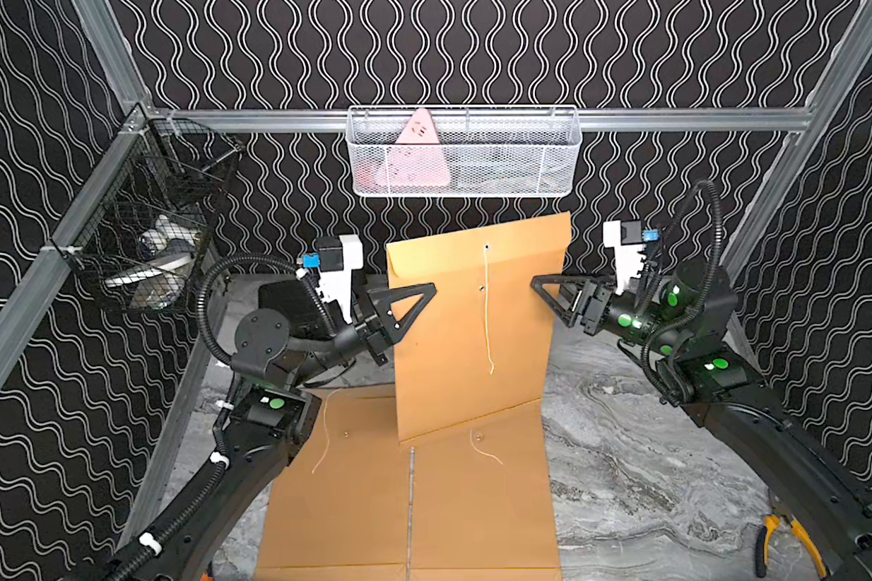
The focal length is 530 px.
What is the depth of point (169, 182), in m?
0.951
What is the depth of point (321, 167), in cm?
106.1
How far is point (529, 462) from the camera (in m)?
0.937
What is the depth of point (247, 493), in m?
0.518
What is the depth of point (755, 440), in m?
0.521
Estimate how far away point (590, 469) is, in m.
0.936
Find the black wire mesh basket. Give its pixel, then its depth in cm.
(140, 242), 85.2 cm
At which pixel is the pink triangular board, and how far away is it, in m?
(417, 159), 0.880 m
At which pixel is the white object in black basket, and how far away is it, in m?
(167, 249), 0.880 m
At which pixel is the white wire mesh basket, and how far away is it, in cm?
(540, 151), 86.1 cm
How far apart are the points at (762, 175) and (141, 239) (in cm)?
115.7
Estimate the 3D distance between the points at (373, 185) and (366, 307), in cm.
41.1
